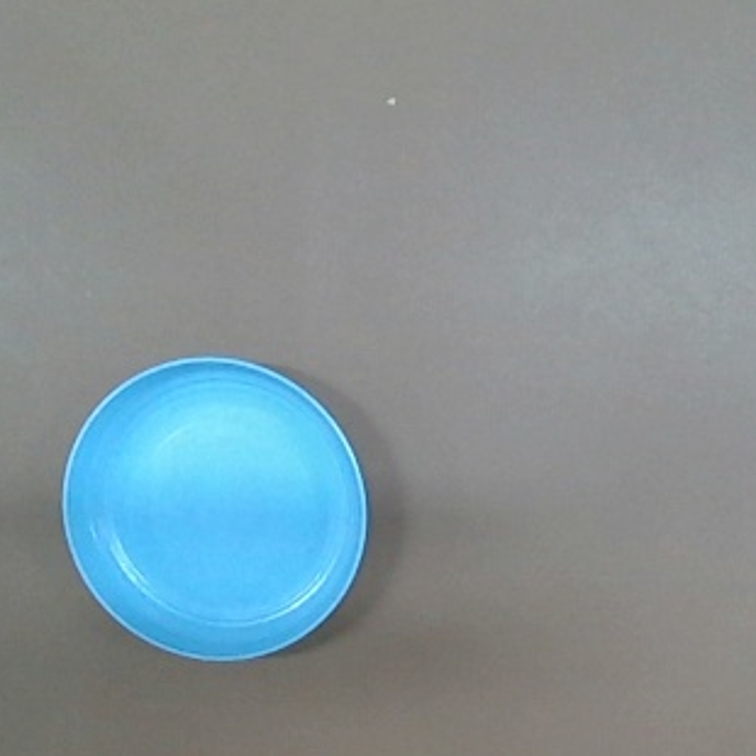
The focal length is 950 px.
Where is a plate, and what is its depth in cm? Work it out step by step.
Location: (210, 488)
Edges: (64, 509), (364, 509)
Size in the image = 364 − 64 = 300 px
Real size ≈ 19.4 cm
Distance from the camera = focal length × real size ÷ size in the image = 950 × 19.4 ÷ 300 = 61.4 cm
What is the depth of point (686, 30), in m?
0.58
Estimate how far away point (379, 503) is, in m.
0.62
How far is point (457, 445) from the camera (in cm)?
61.6
